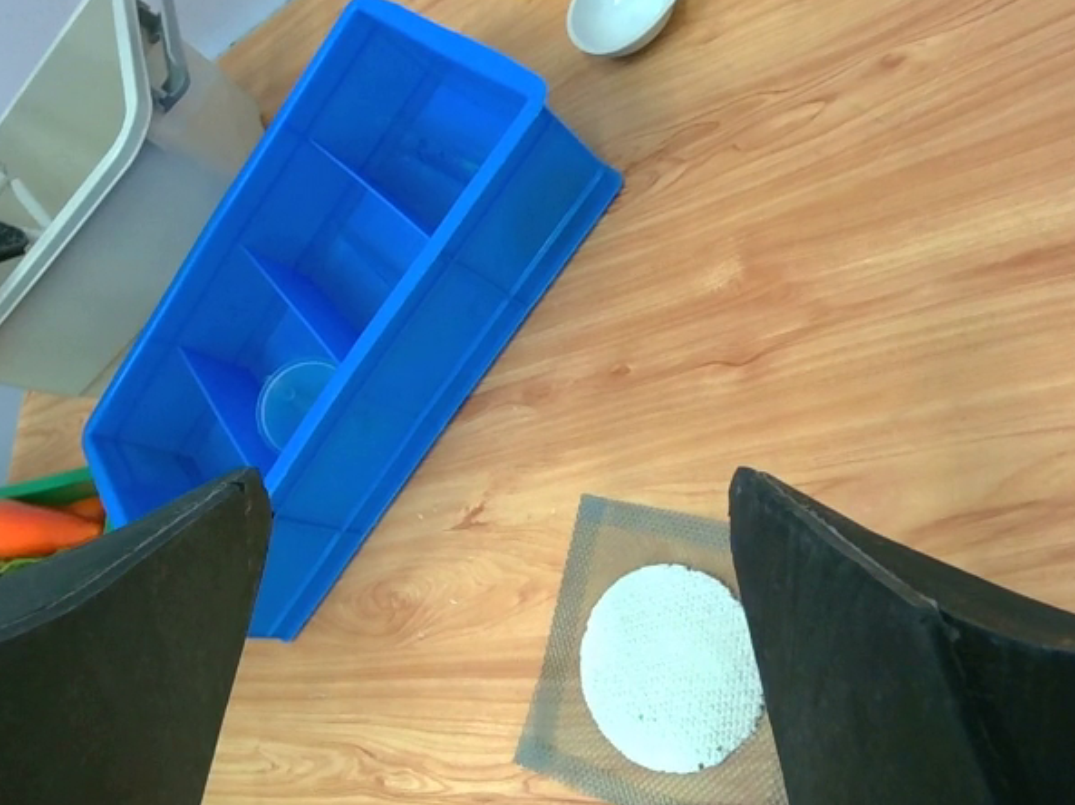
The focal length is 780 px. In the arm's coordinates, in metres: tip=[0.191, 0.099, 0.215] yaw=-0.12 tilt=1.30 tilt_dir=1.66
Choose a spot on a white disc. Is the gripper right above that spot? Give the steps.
White disc: pixel (668, 666)
Going straight down, the gripper lands at: (799, 592)
Offset right in the picture ≈ -0.057 m
Offset up in the picture ≈ -0.026 m
Picture right, in the arm's axes = (cos(yaw), sin(yaw)) = (cos(-0.12), sin(-0.12)) = (0.993, -0.120)
Picture up, in the arm's axes = (-sin(yaw), cos(yaw)) = (0.120, 0.993)
Move = offset right × picture right + offset up × picture up = -0.057 × (0.993, -0.120) + (-0.026) × (0.120, 0.993) = (-0.060, -0.019) m
Target = tip + move = (0.191, 0.099) + (-0.060, -0.019) = (0.131, 0.080) m
Length of the move = √((-0.060)² + (-0.019)²) = 0.063 m
Lined up (within 0.02 m)? 0.063 ≥ 0.02, so no
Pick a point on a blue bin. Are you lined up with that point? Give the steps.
Blue bin: pixel (363, 285)
Going straight down, the gripper lands at: (799, 592)
Offset right in the picture ≈ -0.250 m
Offset up in the picture ≈ 0.214 m
Picture right, in the arm's axes = (cos(yaw), sin(yaw)) = (cos(-0.12), sin(-0.12)) = (0.993, -0.120)
Picture up, in the arm's axes = (-sin(yaw), cos(yaw)) = (0.120, 0.993)
Move = offset right × picture right + offset up × picture up = -0.250 × (0.993, -0.120) + 0.214 × (0.120, 0.993) = (-0.223, 0.243) m
Target = tip + move = (0.191, 0.099) + (-0.223, 0.243) = (-0.032, 0.342) m
Length of the move = √((-0.223)² + 0.243²) = 0.330 m
Lined up (within 0.02 m)? 0.330 ≥ 0.02, so no
